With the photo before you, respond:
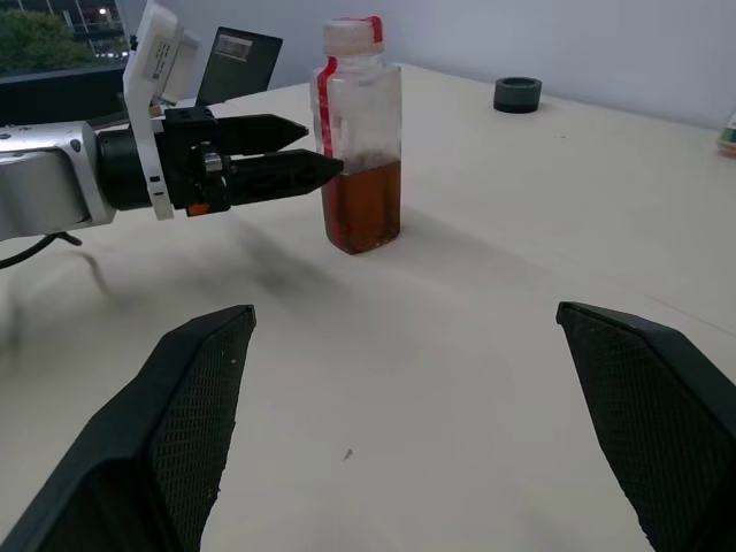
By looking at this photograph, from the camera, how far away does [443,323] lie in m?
0.305

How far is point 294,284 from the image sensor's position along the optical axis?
35.1 cm

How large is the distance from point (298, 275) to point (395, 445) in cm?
16.9

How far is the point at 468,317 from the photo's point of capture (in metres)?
0.308

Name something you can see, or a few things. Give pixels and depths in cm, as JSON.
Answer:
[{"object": "bottle", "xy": [359, 139], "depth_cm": 32.3}]

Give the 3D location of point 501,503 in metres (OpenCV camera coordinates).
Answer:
(0.062, 0.102, 0.201)

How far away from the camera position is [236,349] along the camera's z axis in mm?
90

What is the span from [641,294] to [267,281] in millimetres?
273

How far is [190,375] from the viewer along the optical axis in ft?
0.224

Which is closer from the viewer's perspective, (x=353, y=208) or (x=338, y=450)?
(x=338, y=450)

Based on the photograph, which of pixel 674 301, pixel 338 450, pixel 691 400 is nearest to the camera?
pixel 691 400

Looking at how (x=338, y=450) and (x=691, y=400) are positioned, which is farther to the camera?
(x=338, y=450)

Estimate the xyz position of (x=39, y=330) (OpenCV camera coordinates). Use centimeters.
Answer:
(-23.2, 4.1, 32.3)

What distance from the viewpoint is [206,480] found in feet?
0.237

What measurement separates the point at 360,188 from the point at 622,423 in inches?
11.11

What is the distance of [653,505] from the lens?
0.231 feet

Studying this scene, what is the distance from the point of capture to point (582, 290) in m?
0.325

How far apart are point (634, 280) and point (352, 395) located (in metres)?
0.228
